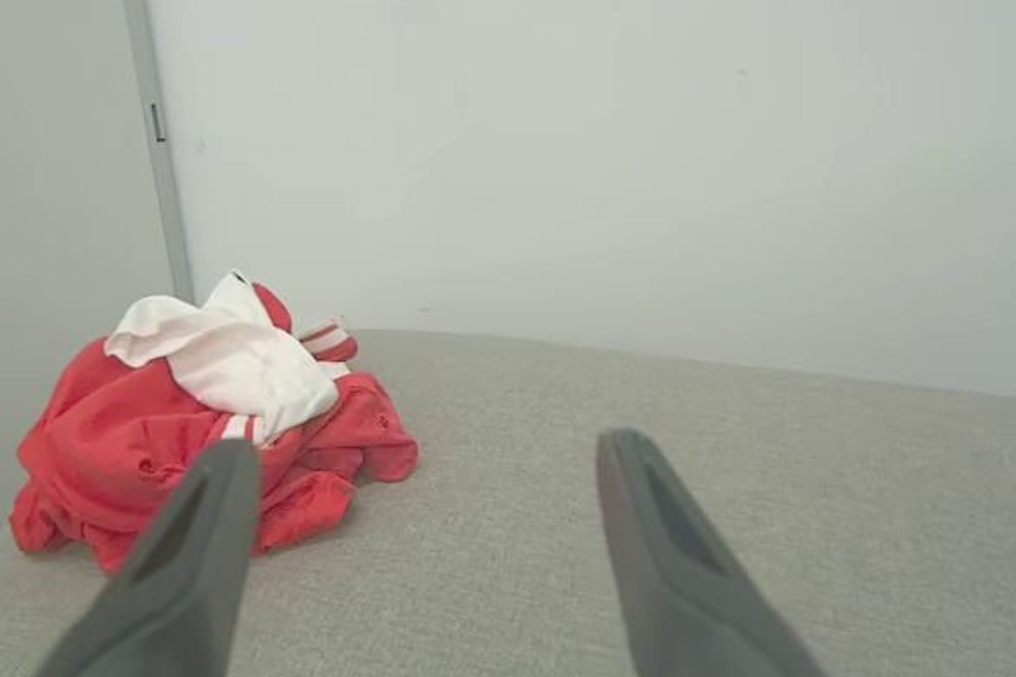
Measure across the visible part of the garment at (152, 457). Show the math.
Actual size ≈ 16.5 cm
Endpoints: (13, 510), (371, 375)
Apparent size = √((371 - 13)² + (510 - 375)²) = 383 px
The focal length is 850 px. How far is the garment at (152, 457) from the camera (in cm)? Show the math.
Depth = focal length · actual size / apparent size = 850 · 16.5 / 383 = 36.6 cm
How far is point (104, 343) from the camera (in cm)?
40.9
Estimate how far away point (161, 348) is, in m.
0.406
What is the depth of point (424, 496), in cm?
38.6
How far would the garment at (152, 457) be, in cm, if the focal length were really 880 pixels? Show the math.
Depth = focal length · actual size / apparent size = 880 · 16.5 / 383 = 37.9 cm
